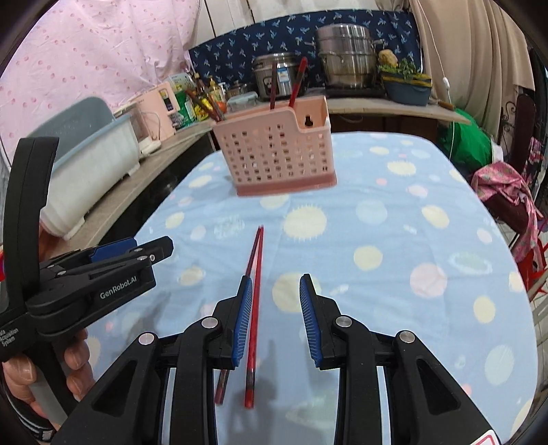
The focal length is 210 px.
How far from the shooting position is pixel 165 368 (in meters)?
0.060

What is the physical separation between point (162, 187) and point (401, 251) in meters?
0.752

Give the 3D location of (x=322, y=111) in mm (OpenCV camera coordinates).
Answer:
(78, -199, 310)

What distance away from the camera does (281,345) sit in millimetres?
184

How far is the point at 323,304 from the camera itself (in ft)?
0.299

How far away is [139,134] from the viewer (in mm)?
658

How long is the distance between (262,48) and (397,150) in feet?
3.631

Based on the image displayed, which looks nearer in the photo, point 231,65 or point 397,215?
point 397,215

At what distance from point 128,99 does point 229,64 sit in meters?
0.712

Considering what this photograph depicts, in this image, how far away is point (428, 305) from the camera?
0.167m

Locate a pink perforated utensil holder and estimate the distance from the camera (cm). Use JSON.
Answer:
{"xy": [277, 157], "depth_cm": 32.5}

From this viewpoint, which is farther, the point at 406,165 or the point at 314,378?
the point at 406,165

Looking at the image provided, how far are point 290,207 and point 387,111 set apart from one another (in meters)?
0.619

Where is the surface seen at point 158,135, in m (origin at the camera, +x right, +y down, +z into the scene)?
(-0.485, -0.391, 0.719)

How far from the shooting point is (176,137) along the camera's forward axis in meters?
0.706

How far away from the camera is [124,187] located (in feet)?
1.503

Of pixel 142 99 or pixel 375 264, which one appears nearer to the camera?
pixel 375 264

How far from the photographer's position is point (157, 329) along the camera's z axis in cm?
22.0
